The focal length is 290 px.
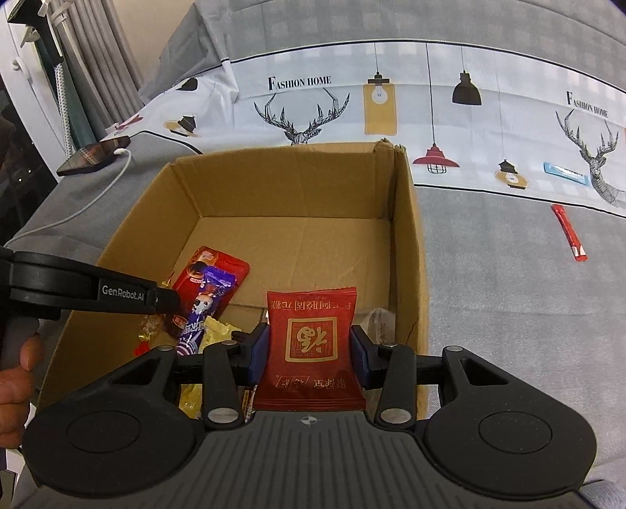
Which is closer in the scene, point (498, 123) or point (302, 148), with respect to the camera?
point (302, 148)

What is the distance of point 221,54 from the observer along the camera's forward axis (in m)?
0.478

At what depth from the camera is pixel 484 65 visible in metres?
0.381

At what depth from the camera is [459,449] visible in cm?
4.2

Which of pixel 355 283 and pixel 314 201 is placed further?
pixel 314 201

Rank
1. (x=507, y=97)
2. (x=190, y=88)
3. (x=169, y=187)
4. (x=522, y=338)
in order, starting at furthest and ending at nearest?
(x=190, y=88) > (x=507, y=97) > (x=169, y=187) > (x=522, y=338)

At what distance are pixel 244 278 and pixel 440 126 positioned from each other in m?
0.433

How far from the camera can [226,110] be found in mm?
521

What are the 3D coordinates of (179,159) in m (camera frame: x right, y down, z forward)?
(-0.166, -0.127, 0.328)

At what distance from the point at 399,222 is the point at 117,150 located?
38.0 centimetres

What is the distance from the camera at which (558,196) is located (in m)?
0.352

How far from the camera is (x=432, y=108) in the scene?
45.3cm

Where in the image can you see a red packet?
[311, 344]

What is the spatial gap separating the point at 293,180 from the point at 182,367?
278 mm

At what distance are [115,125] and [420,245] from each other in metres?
0.844

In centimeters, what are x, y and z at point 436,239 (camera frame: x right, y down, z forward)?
(16.1, -2.6, 35.2)

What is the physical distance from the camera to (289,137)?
0.550m

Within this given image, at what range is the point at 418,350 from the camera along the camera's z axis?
14.2 cm
